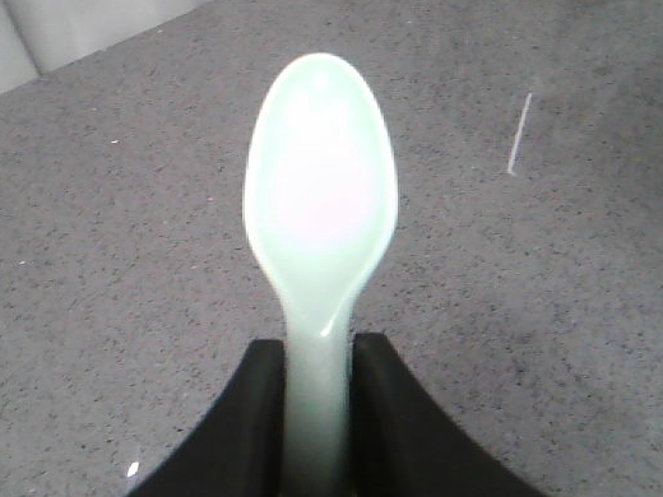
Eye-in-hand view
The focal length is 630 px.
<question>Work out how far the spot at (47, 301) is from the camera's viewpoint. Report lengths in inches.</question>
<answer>18.2 inches.</answer>
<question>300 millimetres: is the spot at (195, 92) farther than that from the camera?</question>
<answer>Yes.</answer>
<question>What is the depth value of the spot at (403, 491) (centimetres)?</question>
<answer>7.2 centimetres.</answer>
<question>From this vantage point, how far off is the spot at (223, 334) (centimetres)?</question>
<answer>44.1 centimetres.</answer>
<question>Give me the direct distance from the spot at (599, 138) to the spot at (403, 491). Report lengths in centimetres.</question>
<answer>52.4 centimetres.</answer>
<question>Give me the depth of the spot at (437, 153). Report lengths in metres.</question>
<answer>0.532 metres.</answer>
